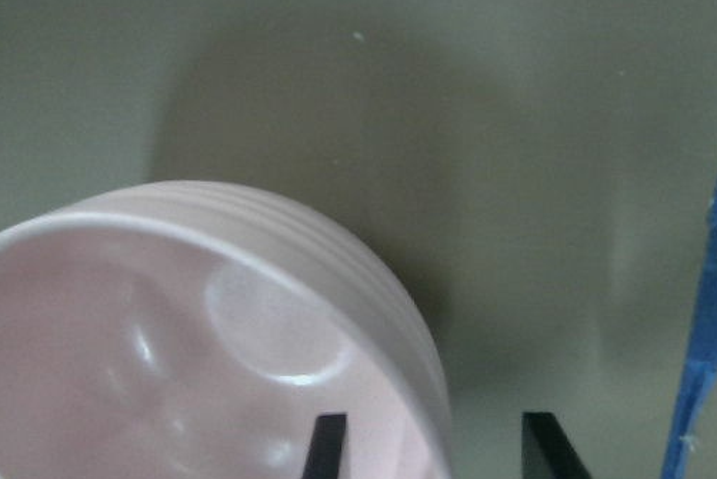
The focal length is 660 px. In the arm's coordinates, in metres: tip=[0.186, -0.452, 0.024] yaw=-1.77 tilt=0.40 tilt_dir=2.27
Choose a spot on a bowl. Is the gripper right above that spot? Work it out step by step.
Bowl: at (146, 342)
Where the gripper would land: (435, 454)
Offset right in the picture ≈ -0.088 m
Offset up in the picture ≈ 0.009 m
Picture right, in the arm's axes = (cos(yaw), sin(yaw)) = (cos(-1.77), sin(-1.77)) = (-0.198, -0.980)
Picture up, in the arm's axes = (-sin(yaw), cos(yaw)) = (0.980, -0.198)
Move = offset right × picture right + offset up × picture up = -0.088 × (-0.198, -0.980) + 0.009 × (0.980, -0.198) = (0.026, 0.084) m
New position = tip + move = (0.186, -0.452) + (0.026, 0.084) = (0.212, -0.368) m
Distance to move = √(0.026² + 0.084²) = 0.088 m
Lined up (within 0.02 m)? 0.088 ≥ 0.02, so no
